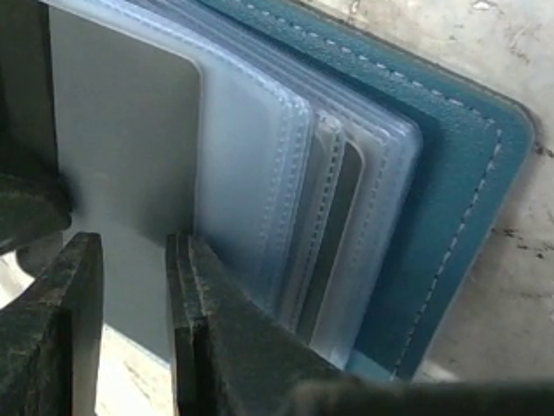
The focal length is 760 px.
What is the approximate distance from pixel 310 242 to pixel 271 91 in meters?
0.028

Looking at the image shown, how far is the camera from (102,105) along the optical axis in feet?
0.466

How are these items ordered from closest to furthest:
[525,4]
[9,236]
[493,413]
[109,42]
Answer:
1. [493,413]
2. [525,4]
3. [109,42]
4. [9,236]

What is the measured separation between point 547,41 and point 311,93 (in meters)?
0.033

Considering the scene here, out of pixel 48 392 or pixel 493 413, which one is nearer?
pixel 493 413

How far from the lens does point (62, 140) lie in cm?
15.4

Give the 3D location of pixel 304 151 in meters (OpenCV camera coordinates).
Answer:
(0.004, -0.009, 0.121)

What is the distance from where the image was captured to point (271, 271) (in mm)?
141

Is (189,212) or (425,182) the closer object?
(425,182)

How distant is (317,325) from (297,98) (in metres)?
0.046

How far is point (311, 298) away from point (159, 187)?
0.036m

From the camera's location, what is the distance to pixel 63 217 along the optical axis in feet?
0.534

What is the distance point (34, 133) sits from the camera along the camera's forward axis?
0.513 ft

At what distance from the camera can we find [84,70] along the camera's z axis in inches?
5.46

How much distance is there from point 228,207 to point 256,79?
2.8cm

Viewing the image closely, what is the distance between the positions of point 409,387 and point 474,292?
0.318 ft

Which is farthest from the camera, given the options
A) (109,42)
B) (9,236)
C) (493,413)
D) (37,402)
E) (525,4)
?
(9,236)

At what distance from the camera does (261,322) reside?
0.099 meters

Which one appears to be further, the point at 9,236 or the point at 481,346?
the point at 9,236

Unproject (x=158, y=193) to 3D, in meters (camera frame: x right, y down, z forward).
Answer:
(-0.024, -0.003, 0.147)

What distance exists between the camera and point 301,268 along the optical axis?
0.136m

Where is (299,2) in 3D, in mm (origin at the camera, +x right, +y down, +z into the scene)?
(3, -33, 119)

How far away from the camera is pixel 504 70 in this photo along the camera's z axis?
0.348 feet
